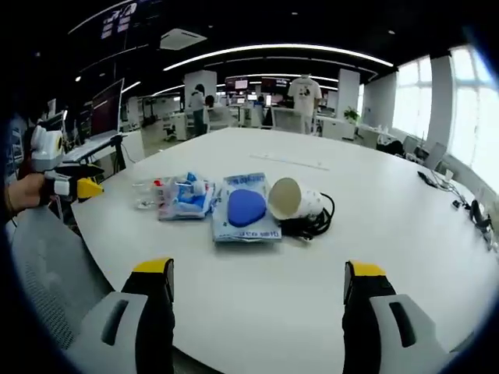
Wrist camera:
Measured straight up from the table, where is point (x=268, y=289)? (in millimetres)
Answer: 0
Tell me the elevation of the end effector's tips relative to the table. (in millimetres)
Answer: 88
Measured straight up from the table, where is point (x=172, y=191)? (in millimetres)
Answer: 40
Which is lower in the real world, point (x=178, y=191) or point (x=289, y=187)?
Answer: point (x=178, y=191)
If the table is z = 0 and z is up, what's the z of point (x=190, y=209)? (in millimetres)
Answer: 26
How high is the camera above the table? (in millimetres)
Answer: 200
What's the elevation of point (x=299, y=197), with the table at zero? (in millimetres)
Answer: 72
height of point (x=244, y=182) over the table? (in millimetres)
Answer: 16
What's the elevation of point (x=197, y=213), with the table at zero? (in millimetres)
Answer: 17
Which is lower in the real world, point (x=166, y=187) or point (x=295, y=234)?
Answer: point (x=295, y=234)
